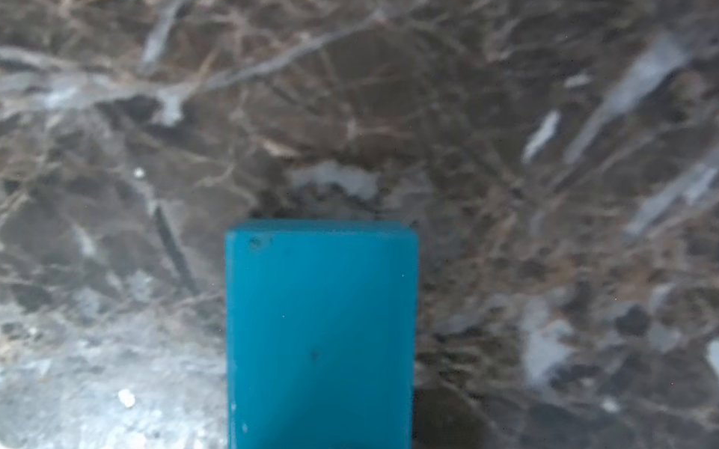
How long would a straight line from the teal block located at (x=321, y=372) to the marble table located at (x=687, y=170) be? 2.7 inches
Report the depth value at the surface at (x=489, y=364). 3.7 inches
Estimate the true distance between the surface at (x=236, y=307) and the surface at (x=489, y=364). 1.9 inches
The surface at (x=628, y=319) closer than 9 inches to the lens? Write 1 for yes and 0 for no. 1
please estimate depth for the marble table located at (x=687, y=170) 3.6 inches
Find the depth of the teal block located at (x=321, y=372). 3.0 inches
What depth would a depth sensor at the camera report for the surface at (x=236, y=307)? 2.9 inches
